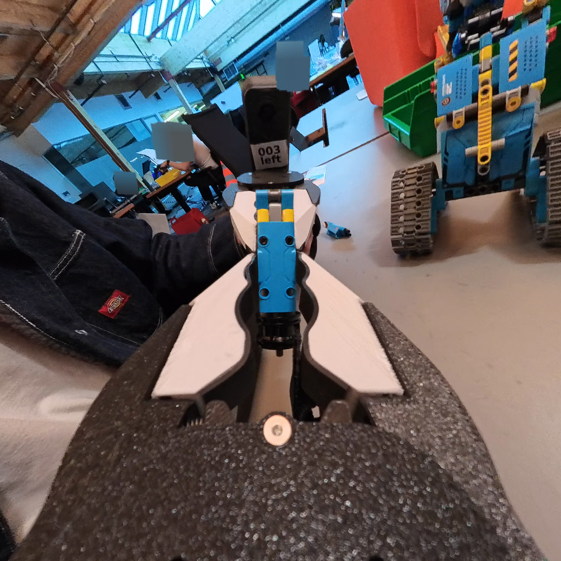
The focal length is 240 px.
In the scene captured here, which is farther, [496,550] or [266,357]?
[266,357]

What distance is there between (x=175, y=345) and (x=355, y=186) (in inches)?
19.12

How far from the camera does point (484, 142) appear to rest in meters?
0.190

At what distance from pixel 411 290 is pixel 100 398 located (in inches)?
10.18

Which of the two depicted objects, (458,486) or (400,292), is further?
(400,292)

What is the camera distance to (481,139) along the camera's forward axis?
190 mm

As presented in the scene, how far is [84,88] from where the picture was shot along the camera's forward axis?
487.4cm

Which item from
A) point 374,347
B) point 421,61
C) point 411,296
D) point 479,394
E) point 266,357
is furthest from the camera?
point 421,61

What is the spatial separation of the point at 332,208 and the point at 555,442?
40.0 centimetres

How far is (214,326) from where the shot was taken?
84 mm

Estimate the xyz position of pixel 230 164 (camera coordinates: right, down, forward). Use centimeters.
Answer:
(-23.5, -54.3, 109.8)

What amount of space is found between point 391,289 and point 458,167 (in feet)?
0.414

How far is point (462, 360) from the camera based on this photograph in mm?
179

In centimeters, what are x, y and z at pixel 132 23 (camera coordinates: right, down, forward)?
(-296.4, -515.2, 471.3)

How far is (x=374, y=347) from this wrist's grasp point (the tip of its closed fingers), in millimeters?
90

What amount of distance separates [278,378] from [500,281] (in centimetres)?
22.2

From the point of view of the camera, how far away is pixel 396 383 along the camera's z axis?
0.213 feet

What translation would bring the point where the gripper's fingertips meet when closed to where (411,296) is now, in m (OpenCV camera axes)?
(0.133, 0.032, 0.086)

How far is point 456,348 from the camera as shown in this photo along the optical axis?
0.187 metres

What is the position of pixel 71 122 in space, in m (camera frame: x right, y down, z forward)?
(-4.363, -3.295, 4.919)

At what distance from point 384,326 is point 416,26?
69.6 centimetres

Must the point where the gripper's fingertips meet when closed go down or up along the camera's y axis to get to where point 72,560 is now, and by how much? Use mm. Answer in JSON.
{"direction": "down", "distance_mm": 58}

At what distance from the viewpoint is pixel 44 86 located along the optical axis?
411.6 centimetres

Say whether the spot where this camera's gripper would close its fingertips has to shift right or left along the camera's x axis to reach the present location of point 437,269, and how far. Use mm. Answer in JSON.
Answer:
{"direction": "right", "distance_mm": 166}

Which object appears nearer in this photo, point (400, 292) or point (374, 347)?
point (374, 347)

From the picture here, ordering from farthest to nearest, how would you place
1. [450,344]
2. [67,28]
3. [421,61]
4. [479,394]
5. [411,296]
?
[67,28] → [421,61] → [411,296] → [450,344] → [479,394]

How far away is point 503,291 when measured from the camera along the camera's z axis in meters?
0.201
